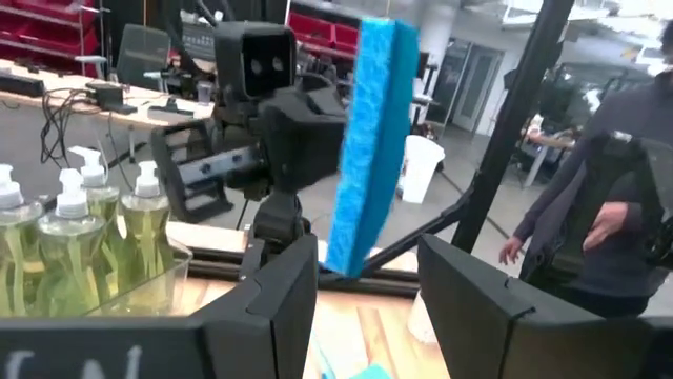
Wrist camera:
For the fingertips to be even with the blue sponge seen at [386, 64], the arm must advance 31 mm.
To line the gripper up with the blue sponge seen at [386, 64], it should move 6 mm to the right and 57 mm up.
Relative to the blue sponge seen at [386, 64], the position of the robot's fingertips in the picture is lower.
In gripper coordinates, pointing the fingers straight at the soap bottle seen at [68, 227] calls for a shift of 314 mm to the left and 110 mm down.
